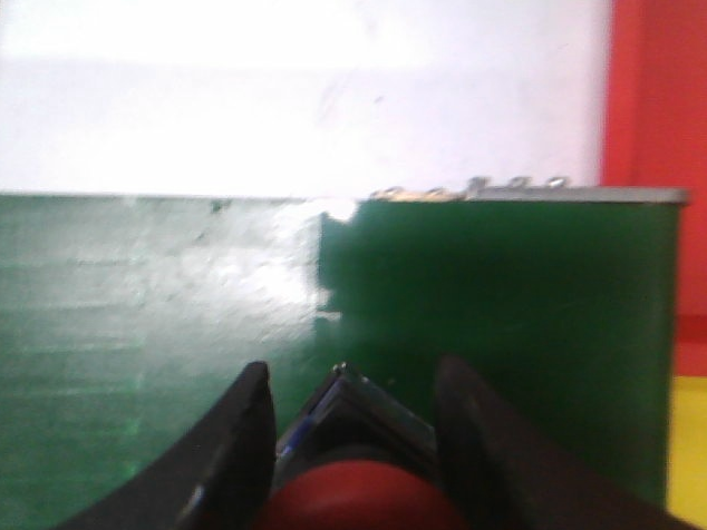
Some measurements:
**Depth comparison between the point at <502, 251> and the point at <296, 480>: which is farther? Answer in a sentence.**
Seen from the camera, of the point at <502, 251> and the point at <296, 480> the further one is the point at <502, 251>.

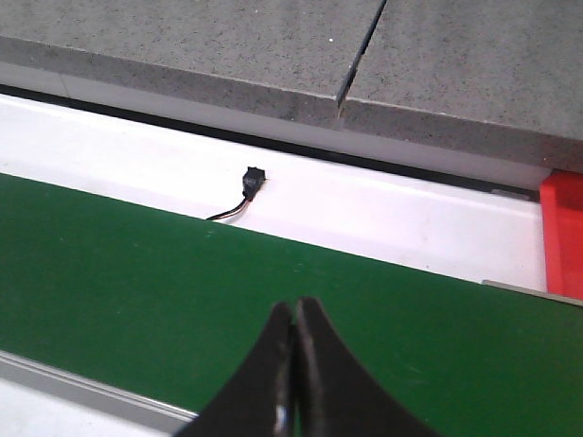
**Depth comparison between the point at <108, 77> and the point at <444, 405>: which is farther? Answer in a sentence.**
Seen from the camera, of the point at <108, 77> and the point at <444, 405> the further one is the point at <108, 77>.

